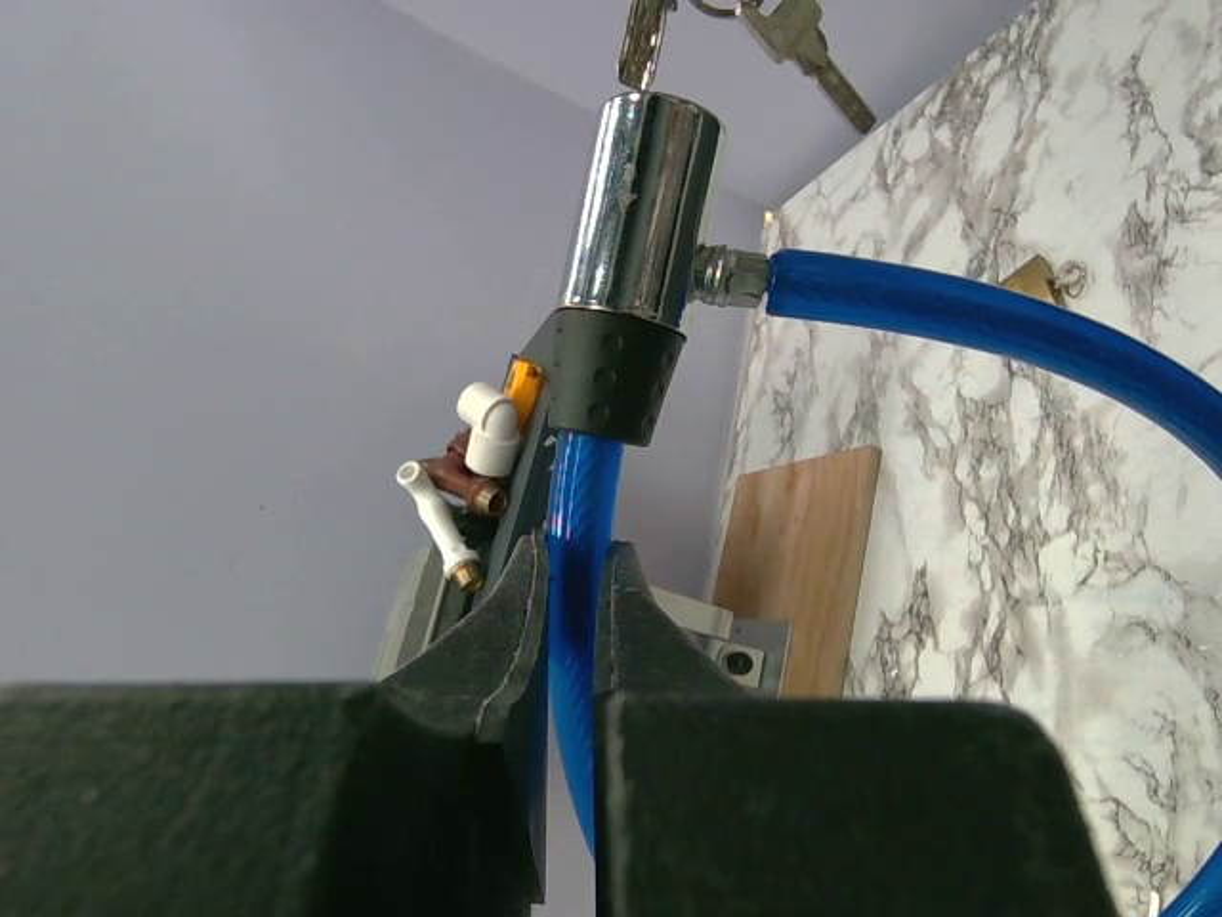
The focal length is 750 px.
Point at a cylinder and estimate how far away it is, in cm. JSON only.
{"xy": [655, 148], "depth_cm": 12.7}
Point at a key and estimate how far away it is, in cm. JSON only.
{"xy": [791, 37], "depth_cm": 15.5}
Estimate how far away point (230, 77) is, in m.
0.80
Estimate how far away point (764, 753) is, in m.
0.03
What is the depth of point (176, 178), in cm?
75.3
